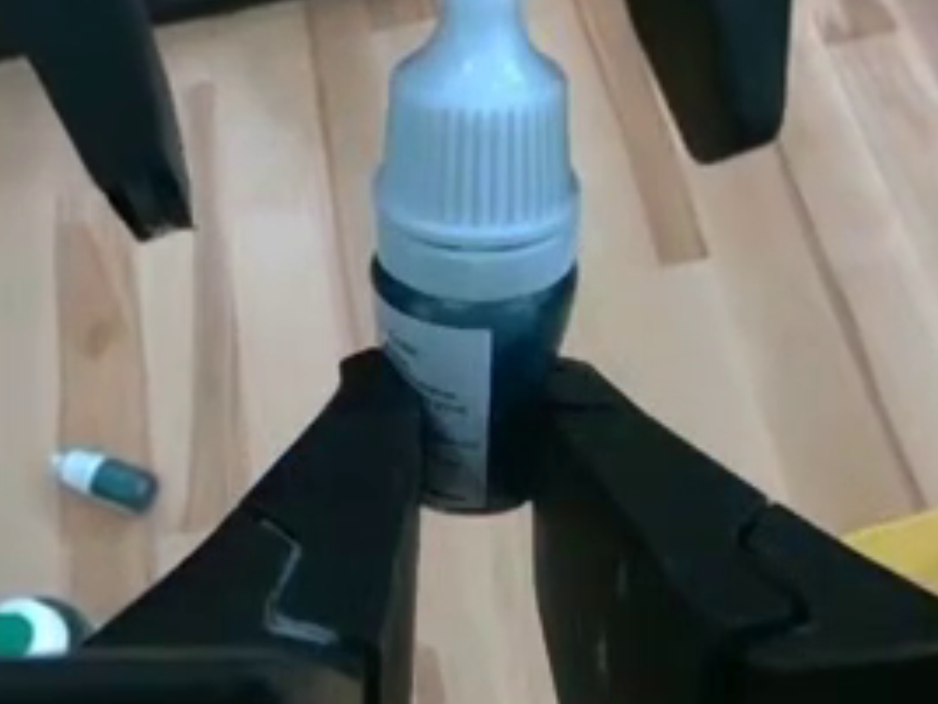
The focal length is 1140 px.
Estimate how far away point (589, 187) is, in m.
0.55
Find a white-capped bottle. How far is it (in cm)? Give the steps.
Position in the image: (477, 201)
Opposite edges: (381, 235), (576, 242)
Size in pixels = √((576 - 381)² + (242 - 235)²) = 195 px
Physical size ≈ 1.6 cm
Distance = focal length · physical size / size in pixels = 1140 · 1.6 / 195 = 9.4 cm
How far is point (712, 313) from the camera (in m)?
0.51
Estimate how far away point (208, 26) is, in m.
0.63
